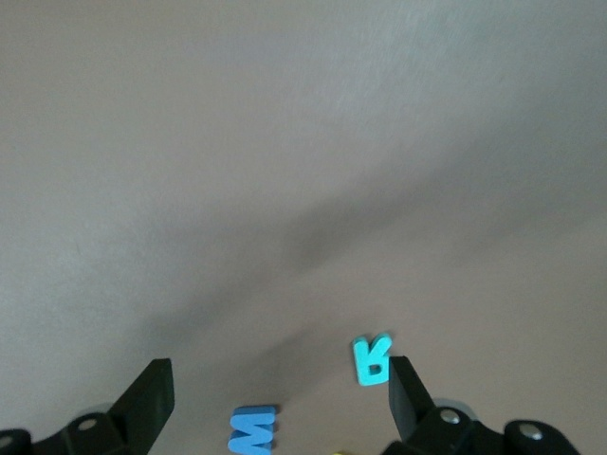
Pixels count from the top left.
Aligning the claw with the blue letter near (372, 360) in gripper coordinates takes 2.3 inches right and 1.6 inches down.
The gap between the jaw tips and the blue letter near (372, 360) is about 4.3 inches.
